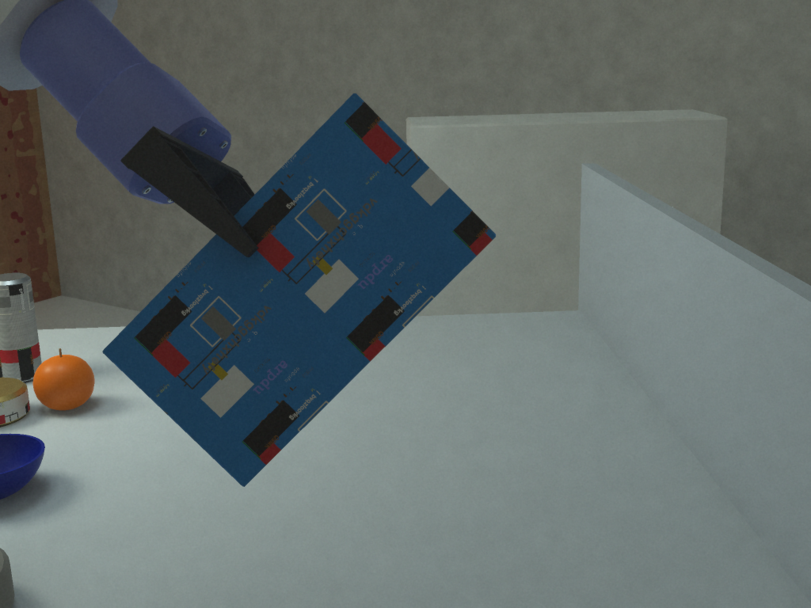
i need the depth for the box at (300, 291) 466 millimetres
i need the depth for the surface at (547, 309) 1948 millimetres
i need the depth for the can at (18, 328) 1230 millimetres
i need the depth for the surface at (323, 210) 462 millimetres
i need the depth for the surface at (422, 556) 821 millimetres
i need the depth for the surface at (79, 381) 1137 millimetres
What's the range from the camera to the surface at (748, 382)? 848 millimetres
